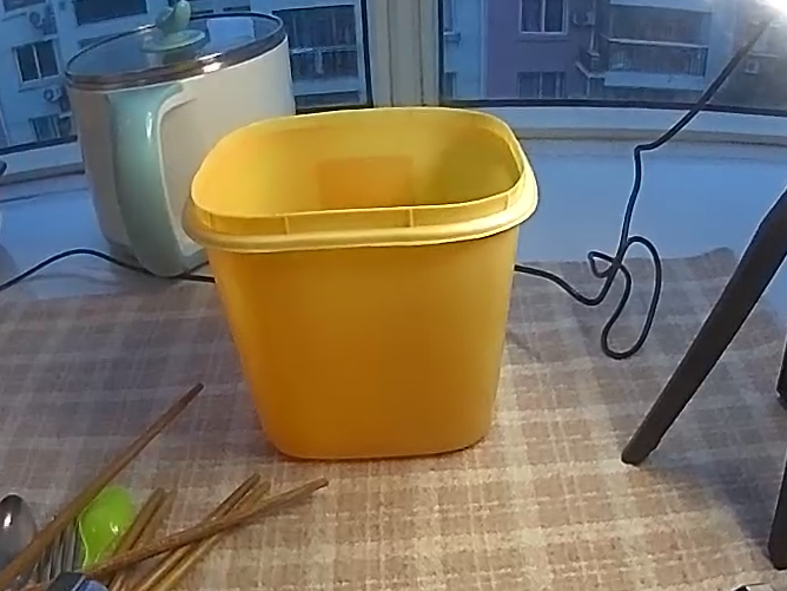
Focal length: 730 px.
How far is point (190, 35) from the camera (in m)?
0.473
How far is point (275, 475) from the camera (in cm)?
35.4
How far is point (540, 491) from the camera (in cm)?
34.1
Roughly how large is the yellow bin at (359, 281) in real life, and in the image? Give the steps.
Physical size ≈ 17.5 cm
Edges: (358, 109), (370, 461)
Size in the image = √((370 - 358)² + (461 - 109)²) = 352 px
